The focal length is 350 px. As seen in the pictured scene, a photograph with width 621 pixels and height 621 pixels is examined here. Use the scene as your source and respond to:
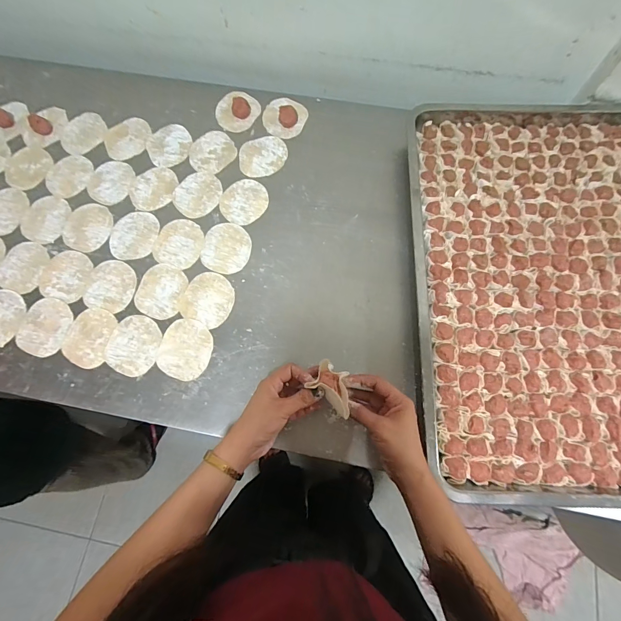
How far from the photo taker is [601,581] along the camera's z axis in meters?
1.048

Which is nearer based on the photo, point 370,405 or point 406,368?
point 370,405

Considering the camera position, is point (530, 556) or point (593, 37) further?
point (530, 556)

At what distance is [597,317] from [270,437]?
18.31 inches

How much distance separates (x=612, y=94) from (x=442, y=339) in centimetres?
49.2

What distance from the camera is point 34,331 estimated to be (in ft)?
1.707

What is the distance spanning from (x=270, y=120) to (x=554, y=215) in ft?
1.595

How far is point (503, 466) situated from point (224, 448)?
0.335 meters

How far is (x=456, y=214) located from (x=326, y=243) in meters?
0.202

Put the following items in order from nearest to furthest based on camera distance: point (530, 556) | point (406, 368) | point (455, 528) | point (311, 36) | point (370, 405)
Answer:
point (455, 528), point (370, 405), point (406, 368), point (311, 36), point (530, 556)

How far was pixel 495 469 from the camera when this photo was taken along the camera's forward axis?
432 mm

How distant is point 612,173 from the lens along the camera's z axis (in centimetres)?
54.7

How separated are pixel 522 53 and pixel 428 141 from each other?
0.652ft

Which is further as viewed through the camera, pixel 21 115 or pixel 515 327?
pixel 21 115

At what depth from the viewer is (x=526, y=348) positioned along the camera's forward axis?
1.567 feet

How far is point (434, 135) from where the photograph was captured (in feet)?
1.895

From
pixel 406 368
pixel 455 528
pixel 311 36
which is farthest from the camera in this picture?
pixel 311 36

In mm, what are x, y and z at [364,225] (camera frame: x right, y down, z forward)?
(87, -139, 576)

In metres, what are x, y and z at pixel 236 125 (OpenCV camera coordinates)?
(-0.131, -0.328, 0.629)

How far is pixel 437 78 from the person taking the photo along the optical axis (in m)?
0.612

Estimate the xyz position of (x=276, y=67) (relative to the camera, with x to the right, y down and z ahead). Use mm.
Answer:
(-59, -419, 612)

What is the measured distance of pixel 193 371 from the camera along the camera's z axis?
50.4 centimetres

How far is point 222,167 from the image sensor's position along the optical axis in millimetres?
600
